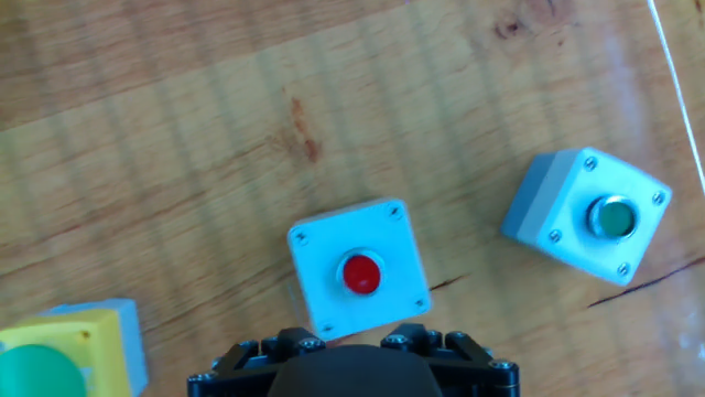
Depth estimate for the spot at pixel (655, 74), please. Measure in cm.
40.1 centimetres
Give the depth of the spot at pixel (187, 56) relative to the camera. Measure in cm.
37.6 centimetres
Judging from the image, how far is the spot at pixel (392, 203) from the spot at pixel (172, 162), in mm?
180 millimetres
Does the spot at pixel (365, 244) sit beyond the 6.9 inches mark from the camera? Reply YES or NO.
YES
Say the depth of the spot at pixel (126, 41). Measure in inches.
14.7 inches
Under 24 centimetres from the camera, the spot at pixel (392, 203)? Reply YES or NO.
NO
